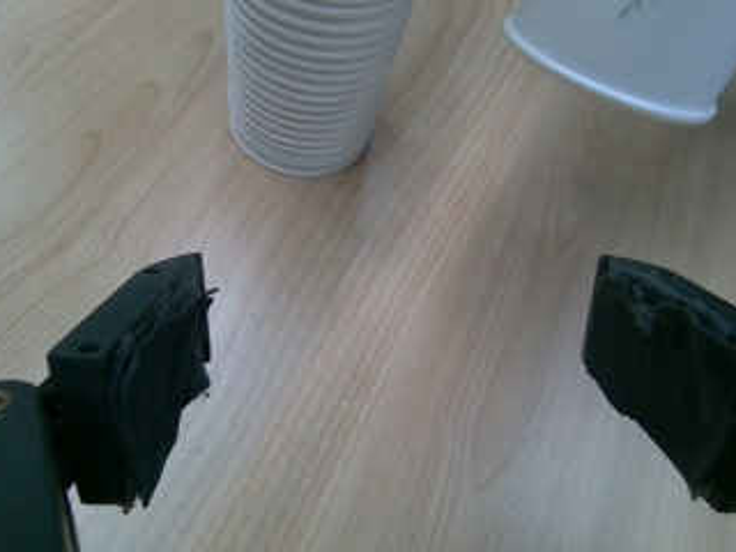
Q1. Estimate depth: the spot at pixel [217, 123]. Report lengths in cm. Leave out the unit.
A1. 24.6

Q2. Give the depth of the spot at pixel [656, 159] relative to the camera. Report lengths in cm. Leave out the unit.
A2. 30.5

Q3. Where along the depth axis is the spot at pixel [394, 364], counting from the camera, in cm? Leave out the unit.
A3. 20.7

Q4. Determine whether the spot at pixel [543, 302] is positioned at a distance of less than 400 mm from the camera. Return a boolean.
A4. true

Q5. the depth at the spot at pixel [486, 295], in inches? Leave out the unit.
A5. 9.2

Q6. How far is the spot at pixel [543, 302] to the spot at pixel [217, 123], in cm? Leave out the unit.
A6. 18.2

